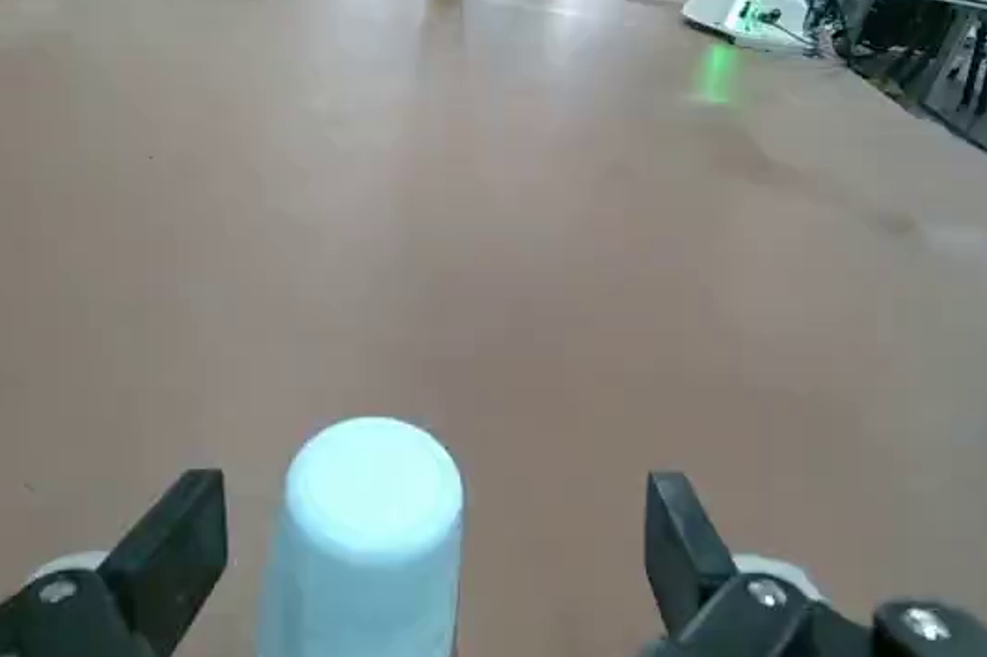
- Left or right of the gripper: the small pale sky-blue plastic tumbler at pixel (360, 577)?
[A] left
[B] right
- A
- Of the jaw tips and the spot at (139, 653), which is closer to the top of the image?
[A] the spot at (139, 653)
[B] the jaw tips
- B
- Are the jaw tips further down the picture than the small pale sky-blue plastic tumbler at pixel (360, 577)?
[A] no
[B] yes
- A
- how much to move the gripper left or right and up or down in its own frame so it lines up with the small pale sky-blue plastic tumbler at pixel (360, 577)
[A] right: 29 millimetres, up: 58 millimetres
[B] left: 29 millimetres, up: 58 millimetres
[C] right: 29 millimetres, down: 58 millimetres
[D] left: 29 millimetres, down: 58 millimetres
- D
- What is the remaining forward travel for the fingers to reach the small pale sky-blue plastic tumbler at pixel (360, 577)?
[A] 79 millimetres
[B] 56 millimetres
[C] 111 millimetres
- B
